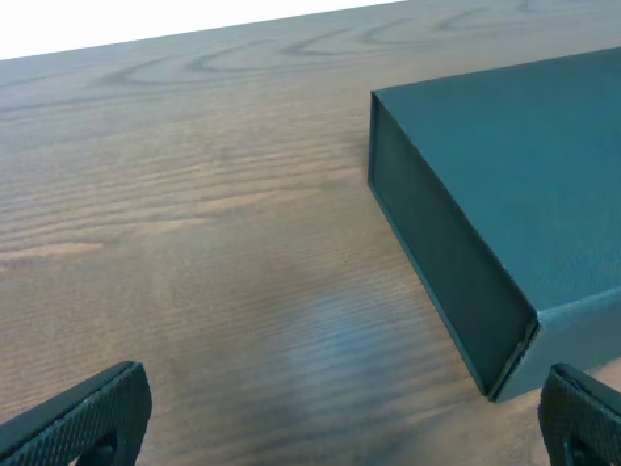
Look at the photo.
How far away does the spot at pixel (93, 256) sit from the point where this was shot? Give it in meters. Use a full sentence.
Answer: The depth of the spot at pixel (93, 256) is 0.297 m.
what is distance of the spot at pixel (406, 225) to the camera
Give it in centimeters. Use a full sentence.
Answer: The camera sees the spot at pixel (406, 225) at a depth of 26.8 cm.
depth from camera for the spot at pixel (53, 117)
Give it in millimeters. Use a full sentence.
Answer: The distance from the camera to the spot at pixel (53, 117) is 421 mm.
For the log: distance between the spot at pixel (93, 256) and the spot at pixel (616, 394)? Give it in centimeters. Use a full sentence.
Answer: The spot at pixel (93, 256) and the spot at pixel (616, 394) are 30.2 cm apart.
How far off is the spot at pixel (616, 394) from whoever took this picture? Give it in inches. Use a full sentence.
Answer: The distance from the camera to the spot at pixel (616, 394) is 2.9 in.
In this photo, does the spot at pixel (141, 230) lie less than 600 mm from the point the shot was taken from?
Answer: yes
